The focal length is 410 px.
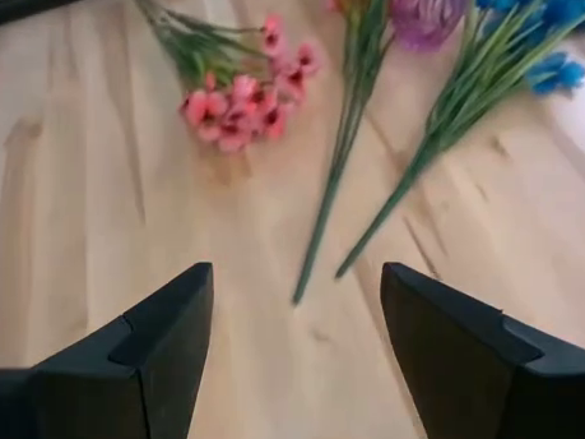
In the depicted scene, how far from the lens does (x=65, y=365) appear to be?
0.181 feet

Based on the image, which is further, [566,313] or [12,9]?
[12,9]

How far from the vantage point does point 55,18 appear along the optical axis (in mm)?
470

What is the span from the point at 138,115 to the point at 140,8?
0.175 metres

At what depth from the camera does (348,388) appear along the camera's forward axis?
0.756 ft

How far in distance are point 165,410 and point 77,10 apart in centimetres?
54.6

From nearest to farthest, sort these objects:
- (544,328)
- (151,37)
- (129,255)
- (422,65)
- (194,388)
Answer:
(194,388) → (544,328) → (129,255) → (422,65) → (151,37)

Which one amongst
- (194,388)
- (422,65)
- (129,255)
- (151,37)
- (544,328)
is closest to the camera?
(194,388)

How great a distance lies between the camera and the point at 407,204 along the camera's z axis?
0.285 metres

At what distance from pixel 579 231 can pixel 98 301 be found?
0.312 metres

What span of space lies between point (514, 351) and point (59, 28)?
1.815ft

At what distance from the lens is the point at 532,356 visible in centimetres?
6.3

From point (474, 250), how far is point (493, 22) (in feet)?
0.586

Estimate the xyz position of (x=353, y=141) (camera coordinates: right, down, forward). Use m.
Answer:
(0.046, -0.060, 0.318)

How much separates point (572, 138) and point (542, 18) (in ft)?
0.289

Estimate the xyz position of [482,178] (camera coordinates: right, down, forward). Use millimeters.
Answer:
(129, -28, 289)

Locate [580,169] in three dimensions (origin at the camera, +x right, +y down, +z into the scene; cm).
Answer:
(19.1, -3.4, 28.3)

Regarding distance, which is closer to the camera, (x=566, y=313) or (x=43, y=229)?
(x=566, y=313)

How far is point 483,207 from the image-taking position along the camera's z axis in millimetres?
277

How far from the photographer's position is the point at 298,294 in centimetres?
26.0

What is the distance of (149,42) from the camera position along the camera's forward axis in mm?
417

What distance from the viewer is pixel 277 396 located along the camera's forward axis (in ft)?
0.762

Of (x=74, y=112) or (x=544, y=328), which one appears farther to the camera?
(x=74, y=112)
